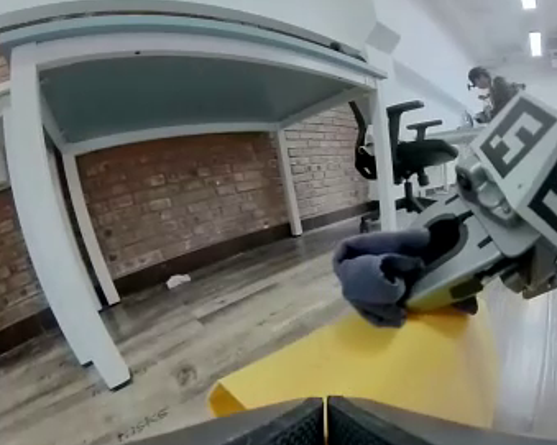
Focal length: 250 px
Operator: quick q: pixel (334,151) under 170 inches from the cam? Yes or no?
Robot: Yes
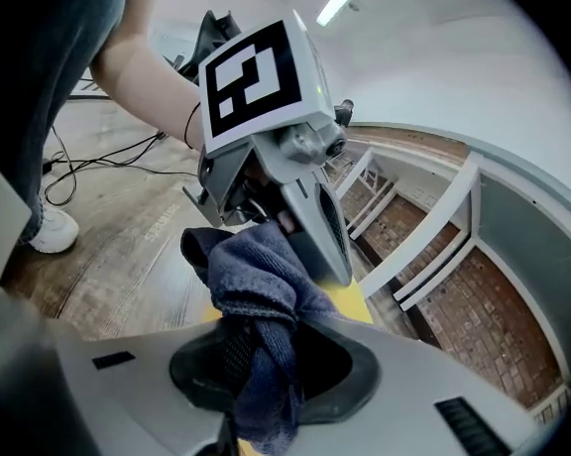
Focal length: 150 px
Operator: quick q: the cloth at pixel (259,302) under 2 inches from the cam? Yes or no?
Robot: No
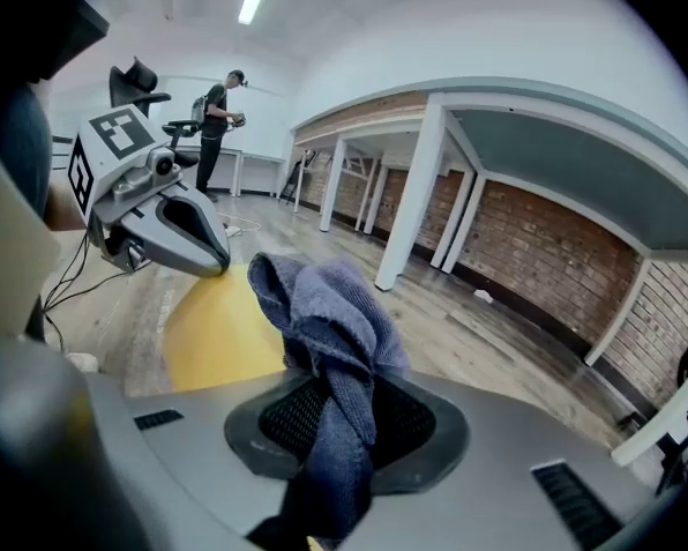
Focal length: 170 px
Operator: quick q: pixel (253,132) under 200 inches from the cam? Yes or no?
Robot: Yes
